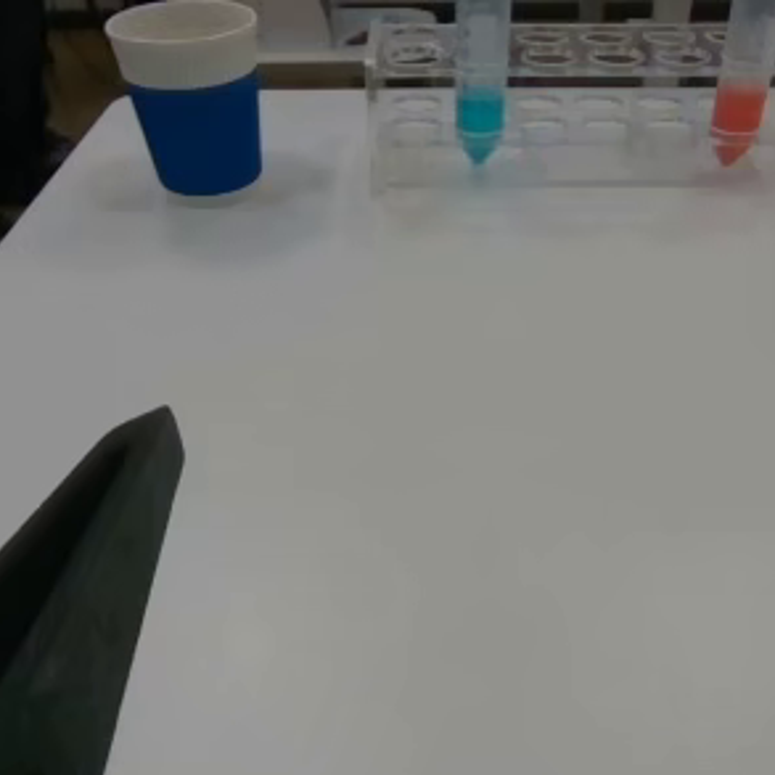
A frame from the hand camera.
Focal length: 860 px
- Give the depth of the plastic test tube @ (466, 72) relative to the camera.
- 45.8 cm
